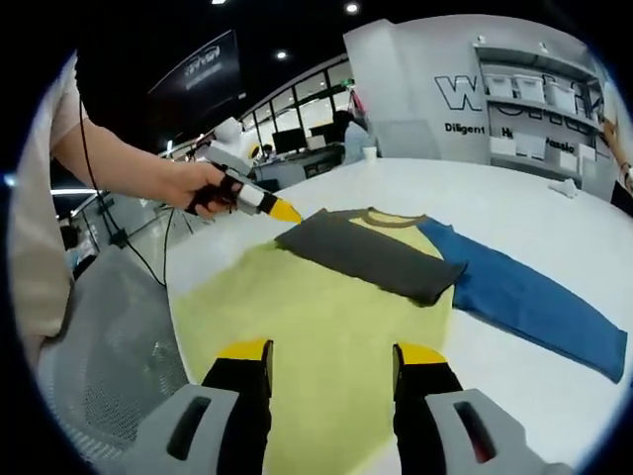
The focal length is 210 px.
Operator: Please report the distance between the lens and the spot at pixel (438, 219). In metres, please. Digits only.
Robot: 0.36
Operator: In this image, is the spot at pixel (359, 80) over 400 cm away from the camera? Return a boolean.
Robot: False
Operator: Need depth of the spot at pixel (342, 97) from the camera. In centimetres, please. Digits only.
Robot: 316
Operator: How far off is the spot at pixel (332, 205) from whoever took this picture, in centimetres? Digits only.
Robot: 54
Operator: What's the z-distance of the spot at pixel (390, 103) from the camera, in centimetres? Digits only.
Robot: 209
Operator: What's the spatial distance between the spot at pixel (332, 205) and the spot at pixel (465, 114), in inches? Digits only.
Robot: 97
